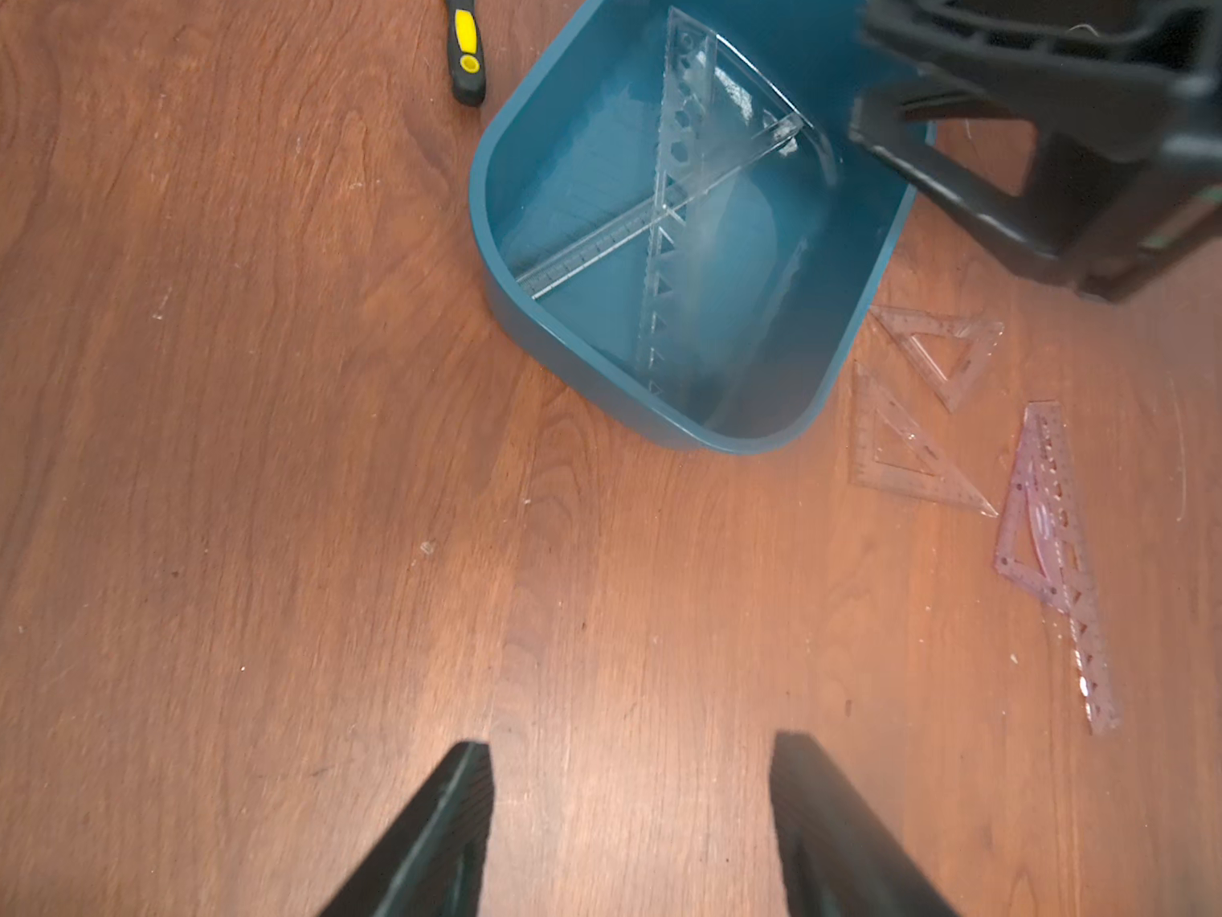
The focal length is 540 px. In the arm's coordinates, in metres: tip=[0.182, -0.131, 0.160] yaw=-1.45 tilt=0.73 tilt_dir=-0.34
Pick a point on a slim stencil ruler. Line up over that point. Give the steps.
Slim stencil ruler: pixel (1042, 489)
Where the gripper would land: (509, 627)
Error right in the image ≈ 0.352 m
Error up in the image ≈ 0.066 m
Image right, in the arm's axes = (cos(yaw), sin(yaw)) = (cos(-1.45), sin(-1.45)) = (0.121, -0.993)
Image up, in the arm's axes = (-sin(yaw), cos(yaw)) = (0.993, 0.121)
Move = error right × image right + error up × image up = 0.352 × (0.121, -0.993) + 0.066 × (0.993, 0.121) = (0.108, -0.342) m
Target = tip + move = (0.182, -0.131) + (0.108, -0.342) = (0.290, -0.473) m
Distance to move = √(0.108² + (-0.342)²) = 0.359 m
Lined up before the move (within 0.02 m)? 0.359 ≥ 0.02, so no
